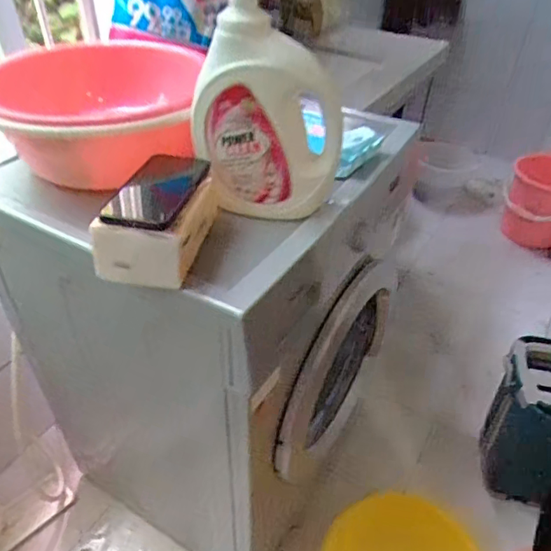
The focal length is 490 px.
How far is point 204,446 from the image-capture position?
1071mm

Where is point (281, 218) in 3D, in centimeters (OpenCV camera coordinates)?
(0.8, -7.5, 64.2)

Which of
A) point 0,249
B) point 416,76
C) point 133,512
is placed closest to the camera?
point 0,249

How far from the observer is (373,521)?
974 millimetres

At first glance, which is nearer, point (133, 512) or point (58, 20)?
point (133, 512)

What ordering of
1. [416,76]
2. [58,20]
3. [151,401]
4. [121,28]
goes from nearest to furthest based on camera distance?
1. [121,28]
2. [151,401]
3. [416,76]
4. [58,20]

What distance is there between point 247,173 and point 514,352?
0.86m

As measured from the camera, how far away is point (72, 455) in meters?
1.19

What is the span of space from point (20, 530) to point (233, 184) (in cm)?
102.7

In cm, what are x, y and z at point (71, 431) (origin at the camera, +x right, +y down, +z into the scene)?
(-48.6, 37.2, 113.2)

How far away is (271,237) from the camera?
0.65 metres

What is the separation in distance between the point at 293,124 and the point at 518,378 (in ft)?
2.84

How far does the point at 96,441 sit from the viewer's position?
1.16 meters

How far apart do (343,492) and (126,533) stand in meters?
0.55

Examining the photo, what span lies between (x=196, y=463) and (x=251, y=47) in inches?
34.29

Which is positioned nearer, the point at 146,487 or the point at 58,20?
the point at 146,487

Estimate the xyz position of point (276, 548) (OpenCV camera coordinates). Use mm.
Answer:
(2, 626, 1094)

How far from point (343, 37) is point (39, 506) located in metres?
1.48

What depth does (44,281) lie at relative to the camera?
2.541ft

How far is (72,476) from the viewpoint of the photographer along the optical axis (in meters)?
1.20

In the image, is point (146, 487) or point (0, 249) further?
point (146, 487)

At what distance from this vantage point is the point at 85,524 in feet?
3.96

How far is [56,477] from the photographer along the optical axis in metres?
1.19
